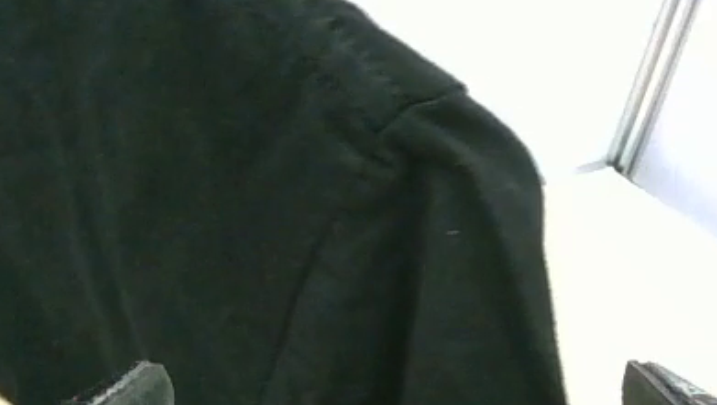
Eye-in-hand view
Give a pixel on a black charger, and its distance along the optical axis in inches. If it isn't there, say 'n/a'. n/a
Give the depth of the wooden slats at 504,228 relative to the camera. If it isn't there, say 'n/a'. n/a
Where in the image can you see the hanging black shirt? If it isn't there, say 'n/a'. 154,211
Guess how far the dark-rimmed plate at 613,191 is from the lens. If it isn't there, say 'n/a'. n/a
